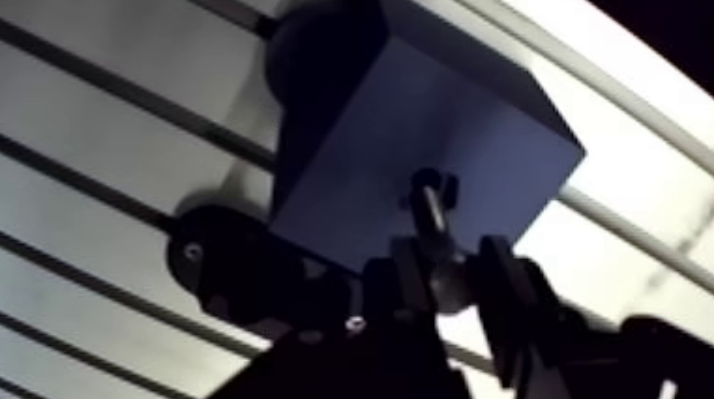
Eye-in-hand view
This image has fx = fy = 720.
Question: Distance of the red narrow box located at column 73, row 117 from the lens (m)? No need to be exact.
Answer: red narrow box not visible

Question: Estimate the distance from the camera to the spot at pixel column 130, row 8. In m, please. No need to be exact.
Answer: 0.26

Question: Find a blue block. Give the pixel, then the depth in m.
Answer: column 413, row 143, 0.21 metres

Question: Give me the direct distance from the spot at pixel column 132, row 29 to the spot at pixel column 364, row 88. In m, please. No need to be exact.
Answer: 0.11

